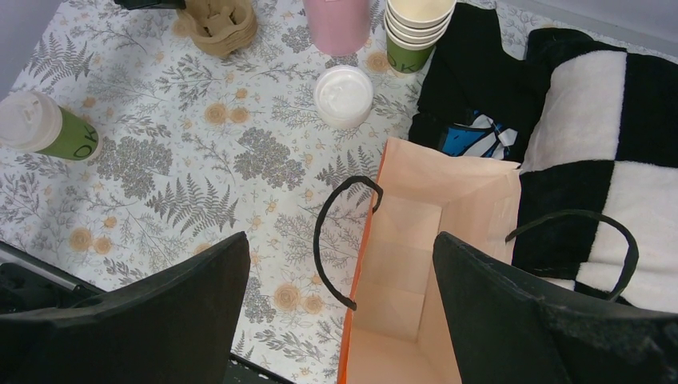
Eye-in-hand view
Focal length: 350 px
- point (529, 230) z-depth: 40 cm
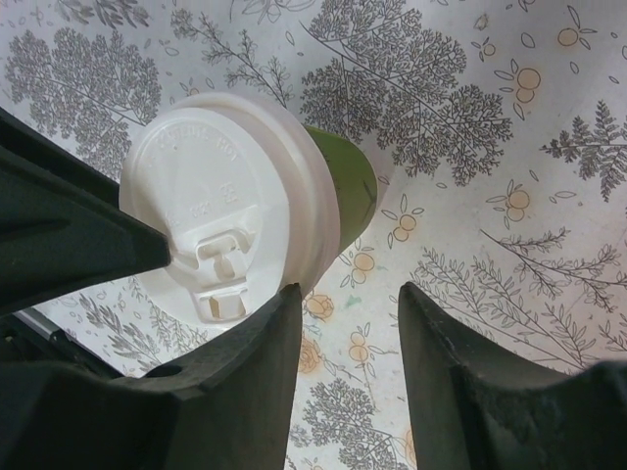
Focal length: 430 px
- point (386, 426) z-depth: 27 cm
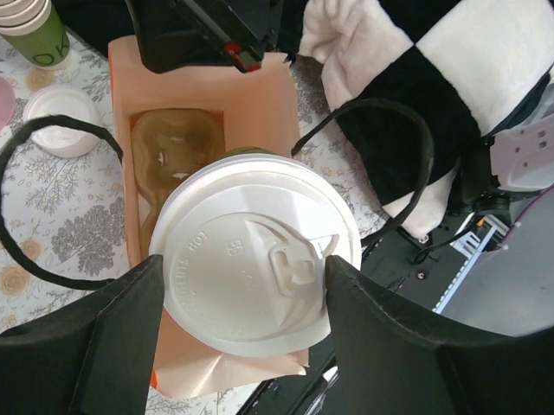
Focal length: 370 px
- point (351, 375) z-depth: 11 cm
